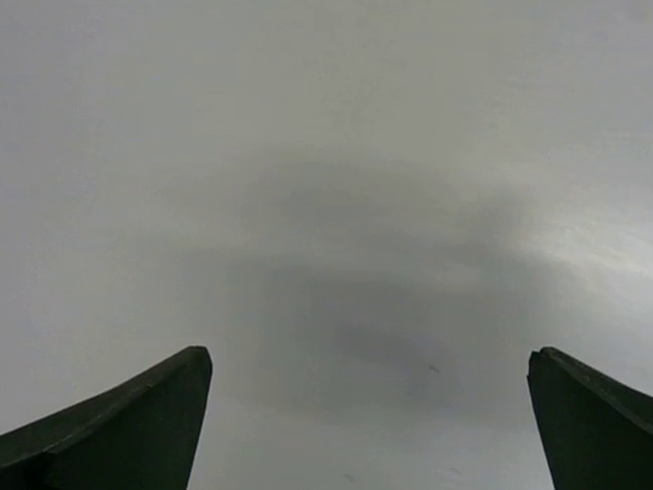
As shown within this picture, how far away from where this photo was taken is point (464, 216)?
0.268m

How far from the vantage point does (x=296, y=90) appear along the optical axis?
0.293 meters

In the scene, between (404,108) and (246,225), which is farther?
(246,225)

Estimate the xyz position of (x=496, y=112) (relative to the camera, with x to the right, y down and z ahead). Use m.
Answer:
(0.085, -0.065, 0.263)

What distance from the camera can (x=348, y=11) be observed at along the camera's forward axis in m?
0.284

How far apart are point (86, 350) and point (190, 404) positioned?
23.1cm

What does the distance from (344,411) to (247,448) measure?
0.063 m

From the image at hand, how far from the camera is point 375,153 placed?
0.281 meters

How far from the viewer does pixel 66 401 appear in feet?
1.114

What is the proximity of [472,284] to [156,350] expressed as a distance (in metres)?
0.186

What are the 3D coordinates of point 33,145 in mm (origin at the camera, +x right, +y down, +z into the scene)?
(-175, -59, 341)

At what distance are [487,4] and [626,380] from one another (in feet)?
0.646

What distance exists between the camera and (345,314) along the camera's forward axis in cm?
28.7

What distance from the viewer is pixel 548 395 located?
12.6cm

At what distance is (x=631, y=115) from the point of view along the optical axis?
24.5 cm

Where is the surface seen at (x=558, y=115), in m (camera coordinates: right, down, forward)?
(0.113, -0.063, 0.254)

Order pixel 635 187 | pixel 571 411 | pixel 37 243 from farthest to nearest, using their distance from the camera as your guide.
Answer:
pixel 37 243 → pixel 635 187 → pixel 571 411

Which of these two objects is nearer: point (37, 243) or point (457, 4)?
point (457, 4)

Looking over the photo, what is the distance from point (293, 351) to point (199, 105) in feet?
0.477

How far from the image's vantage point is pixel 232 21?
0.992ft

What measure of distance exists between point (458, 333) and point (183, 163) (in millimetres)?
179

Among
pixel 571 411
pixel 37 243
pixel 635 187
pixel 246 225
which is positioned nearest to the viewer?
pixel 571 411

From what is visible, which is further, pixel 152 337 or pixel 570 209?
pixel 152 337
